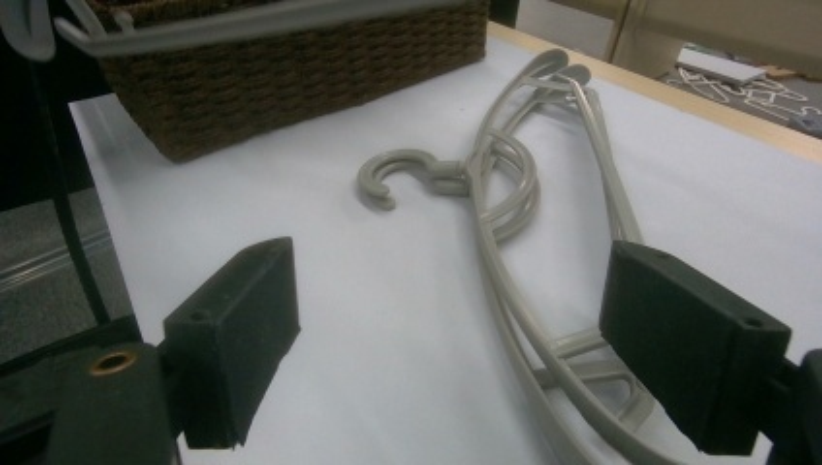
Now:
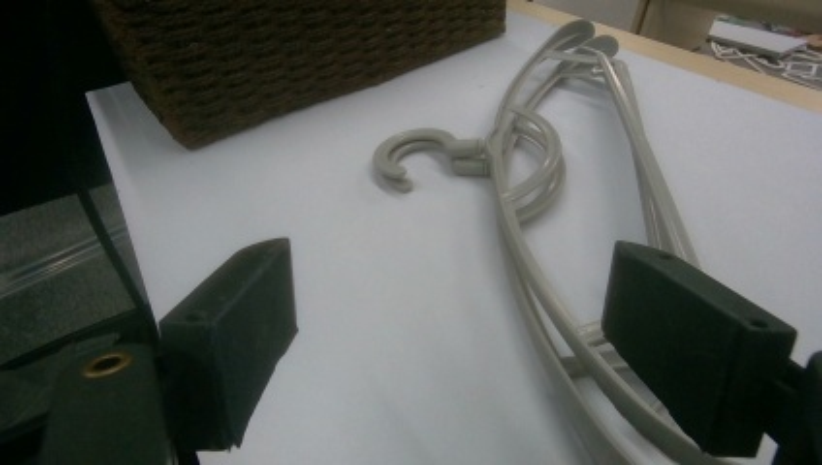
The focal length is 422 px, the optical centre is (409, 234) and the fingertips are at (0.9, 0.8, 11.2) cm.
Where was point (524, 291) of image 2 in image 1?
[500, 306]
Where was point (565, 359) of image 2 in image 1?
[537, 371]
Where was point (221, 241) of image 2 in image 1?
[206, 249]
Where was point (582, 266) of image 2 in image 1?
[554, 284]
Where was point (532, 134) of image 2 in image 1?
[509, 157]
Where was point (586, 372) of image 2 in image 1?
[556, 384]
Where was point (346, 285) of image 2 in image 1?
[330, 298]
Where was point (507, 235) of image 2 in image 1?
[484, 253]
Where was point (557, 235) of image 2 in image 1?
[531, 254]
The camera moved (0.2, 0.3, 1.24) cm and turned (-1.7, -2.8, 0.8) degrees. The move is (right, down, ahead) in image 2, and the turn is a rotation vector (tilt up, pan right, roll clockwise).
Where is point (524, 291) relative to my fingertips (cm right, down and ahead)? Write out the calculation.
Match in image 1: (500, 306)
Lens distortion: small
With the camera's turn undone = (500, 306) rotated by (1.7, 2.8, -0.8) degrees = (522, 293)
Shift in x = 522 - 524 = -2 px, too small to triangulate
Estimated depth ~ 22.9 cm
Right of the camera = (x - centre x) * depth / focal length = (524 - 409) * 22.9 / 422 = 6.2 cm
Down from the camera = (y - centre y) * depth / focal length = (291 - 234) * 22.9 / 422 = 3.1 cm
Offset = (right, down, depth) - fingertips = (6.2, 3.1, 22.9) - (0.9, 0.8, 11.2) = (5.3, 2.3, 11.7) cm
Would closing now pinch that exact spot? no
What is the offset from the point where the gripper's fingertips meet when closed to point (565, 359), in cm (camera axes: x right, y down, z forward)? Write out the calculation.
Match in image 1: (537, 371)
Lens distortion: small
With the camera's turn undone = (537, 371) rotated by (1.7, 2.8, -0.8) degrees = (560, 357)
Shift in x = 560 - 565 = -5 px, too small to triangulate
Estimated depth ~ 19.7 cm
Right of the camera = (x - centre x) * depth / focal length = (565 - 409) * 19.7 / 422 = 7.3 cm
Down from the camera = (y - centre y) * depth / focal length = (359 - 234) * 19.7 / 422 = 5.8 cm
Offset = (right, down, depth) - fingertips = (7.3, 5.8, 19.7) - (0.9, 0.8, 11.2) = (6.4, 5.0, 8.5) cm
Would closing now pinch that exact spot? no
